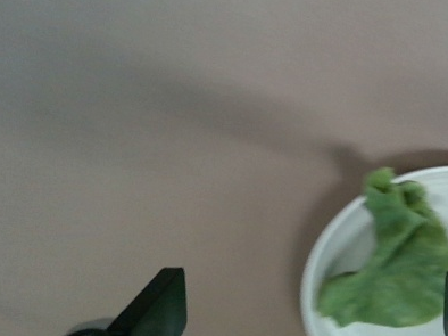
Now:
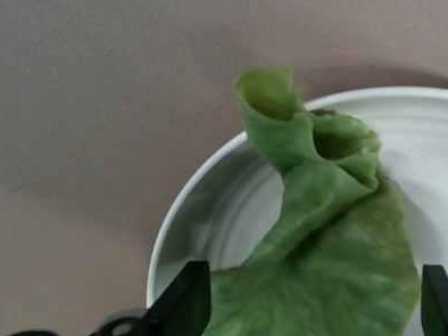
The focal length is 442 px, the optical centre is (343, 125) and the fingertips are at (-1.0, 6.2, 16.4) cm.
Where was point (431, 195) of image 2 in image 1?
out of view
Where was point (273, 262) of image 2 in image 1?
[374, 266]
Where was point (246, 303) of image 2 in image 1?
[357, 293]
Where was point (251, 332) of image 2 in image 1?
[359, 310]
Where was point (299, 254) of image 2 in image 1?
[389, 259]
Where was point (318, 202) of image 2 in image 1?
[401, 230]
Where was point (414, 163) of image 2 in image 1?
[446, 199]
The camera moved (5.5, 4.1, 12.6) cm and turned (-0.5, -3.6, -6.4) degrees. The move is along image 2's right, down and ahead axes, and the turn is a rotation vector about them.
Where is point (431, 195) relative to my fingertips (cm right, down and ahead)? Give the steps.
Same point in image 1: out of view, so can't triangulate
Depth ≈ 16.5 cm
Right of the camera = (x - centre x) * depth / focal length = (431 - 343) * 16.5 / 442 = 3.3 cm
Down from the camera = (y - centre y) * depth / focal length = (195 - 125) * 16.5 / 442 = 2.6 cm
Offset = (right, down, depth) - fingertips = (3.3, 2.6, 16.5) - (-1.0, 6.2, 16.4) = (4.3, -3.6, 0.1) cm
Between the fingers? no
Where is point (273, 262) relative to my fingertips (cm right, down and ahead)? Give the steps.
Same point in image 1: (374, 266)
Lens distortion: small
With the camera's turn undone = (374, 266) rotated by (0.5, 3.6, 6.4) degrees = (386, 267)
Shift in x = 386 - 273 = 113 px
Pixels from centre = 386 - 343 = 43 px
Depth = (focal length * move right - pixels from centre * move ahead) / shift = (442 * 5.5 - 43 * 12.6) / 113 = (2431 - 541.8) / 113 = 1889.2 / 113 = 16.7 cm
Right of the camera = (x - centre x) * depth / focal length = (273 - 343) * 16.7 / 442 = -2.6 cm
Down from the camera = (y - centre y) * depth / focal length = (262 - 125) * 16.7 / 442 = 5.2 cm
Offset = (right, down, depth) - fingertips = (-2.6, 5.2, 16.7) - (-1.0, 6.2, 16.4) = (-1.6, -1.0, 0.3) cm
Between the fingers? maybe
